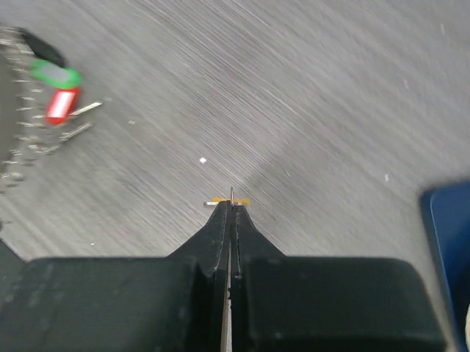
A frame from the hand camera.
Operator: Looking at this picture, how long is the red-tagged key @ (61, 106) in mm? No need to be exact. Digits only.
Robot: 38
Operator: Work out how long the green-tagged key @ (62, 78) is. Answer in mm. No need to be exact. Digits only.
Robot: 51
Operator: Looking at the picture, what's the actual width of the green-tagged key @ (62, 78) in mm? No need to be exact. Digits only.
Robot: 20
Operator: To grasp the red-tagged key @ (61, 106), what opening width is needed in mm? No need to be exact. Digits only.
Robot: 23
